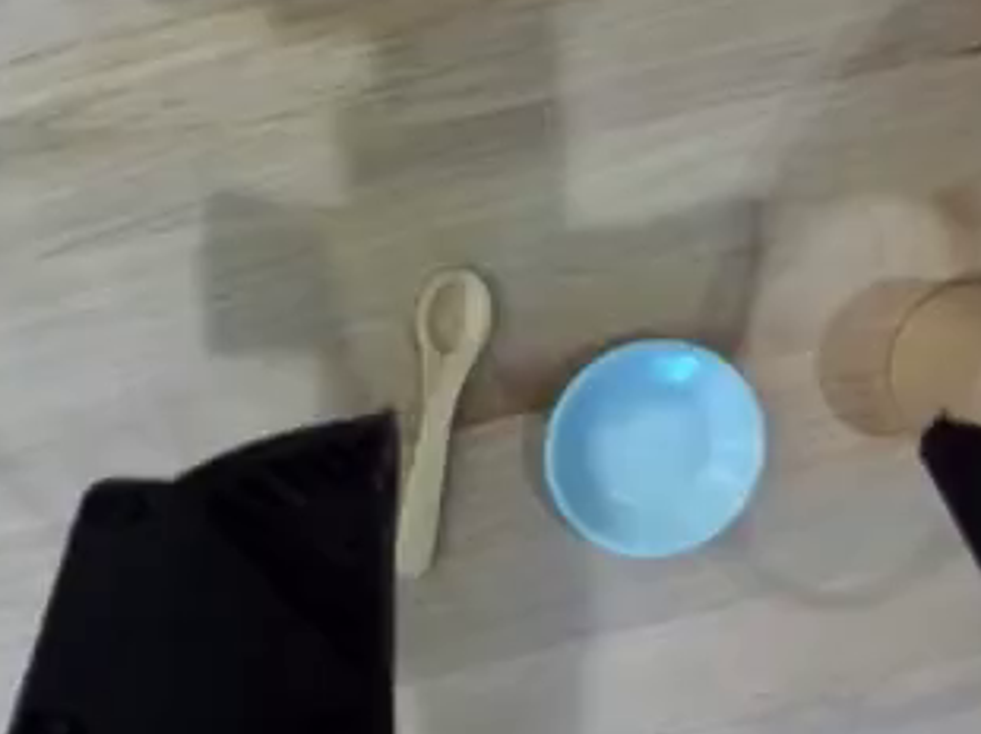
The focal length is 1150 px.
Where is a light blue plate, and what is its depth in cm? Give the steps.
Location: (656, 425)
Endpoints: (545, 449), (764, 449)
Size in the image = 764 - 545 = 219 px
Physical size ≈ 7.8 cm
Distance = focal length × physical size / size in the image = 1150 × 7.8 / 219 = 41.0 cm
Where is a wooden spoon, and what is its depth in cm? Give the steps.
Location: (454, 314)
Endpoints: (432, 560), (458, 270)
Size in the image = √((458 - 432)² + (560 - 270)²) = 291 px
Physical size ≈ 10.4 cm
Distance = focal length × physical size / size in the image = 1150 × 10.4 / 291 = 41.1 cm
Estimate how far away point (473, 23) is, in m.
0.382
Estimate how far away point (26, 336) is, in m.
0.390
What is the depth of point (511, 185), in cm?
39.3
